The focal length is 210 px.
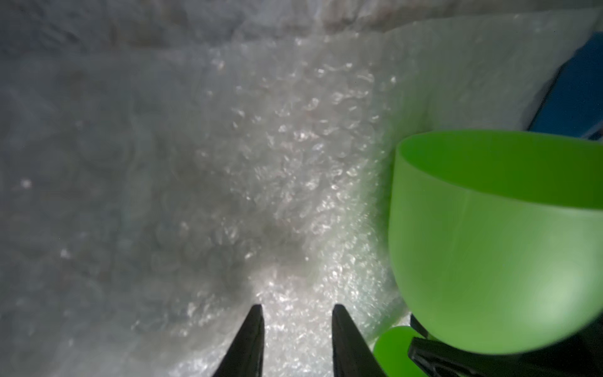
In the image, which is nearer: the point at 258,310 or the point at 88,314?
the point at 88,314

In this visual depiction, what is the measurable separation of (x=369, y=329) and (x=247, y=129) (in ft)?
0.58

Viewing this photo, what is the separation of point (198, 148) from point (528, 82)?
0.744 ft

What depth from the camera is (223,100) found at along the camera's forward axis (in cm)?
6.7

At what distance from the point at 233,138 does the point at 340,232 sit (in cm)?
7.1

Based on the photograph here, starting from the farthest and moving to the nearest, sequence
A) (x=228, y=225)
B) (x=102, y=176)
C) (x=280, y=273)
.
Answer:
(x=280, y=273) → (x=228, y=225) → (x=102, y=176)

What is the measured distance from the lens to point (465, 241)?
0.235 ft

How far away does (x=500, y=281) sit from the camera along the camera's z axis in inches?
2.81

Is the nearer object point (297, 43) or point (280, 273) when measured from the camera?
point (297, 43)

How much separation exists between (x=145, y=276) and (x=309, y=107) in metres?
0.08

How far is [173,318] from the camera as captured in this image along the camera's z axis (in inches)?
3.33

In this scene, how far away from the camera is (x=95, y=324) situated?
72mm

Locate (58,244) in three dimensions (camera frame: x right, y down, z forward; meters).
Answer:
(-0.069, 0.014, 0.060)

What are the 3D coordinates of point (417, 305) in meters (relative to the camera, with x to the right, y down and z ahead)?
(0.054, 0.049, 0.096)

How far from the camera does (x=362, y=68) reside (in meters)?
0.08

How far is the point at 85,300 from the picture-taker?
68 mm

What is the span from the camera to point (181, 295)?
83mm

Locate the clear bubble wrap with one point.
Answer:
(261, 162)
